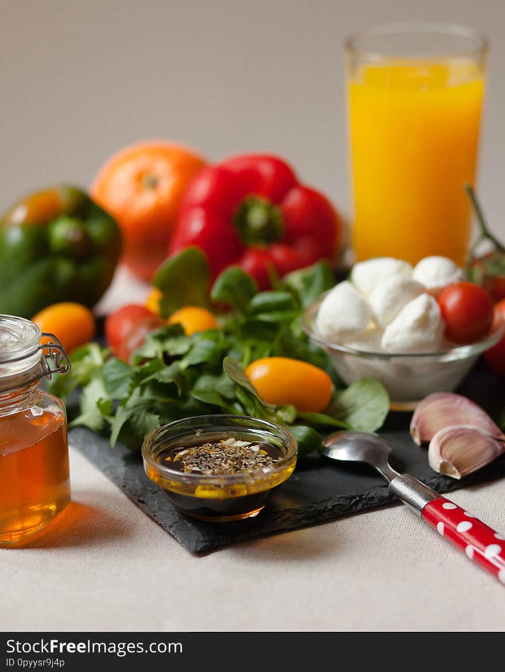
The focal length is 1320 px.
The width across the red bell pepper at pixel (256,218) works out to 9.1 centimetres.
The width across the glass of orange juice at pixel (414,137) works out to 6.9 centimetres.
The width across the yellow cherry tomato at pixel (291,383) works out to 2.0 centimetres.
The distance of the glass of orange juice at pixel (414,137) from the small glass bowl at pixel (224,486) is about 29.4 centimetres.
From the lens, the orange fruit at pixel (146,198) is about 77.9 centimetres away.
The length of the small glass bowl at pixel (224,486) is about 5.6 centimetres.
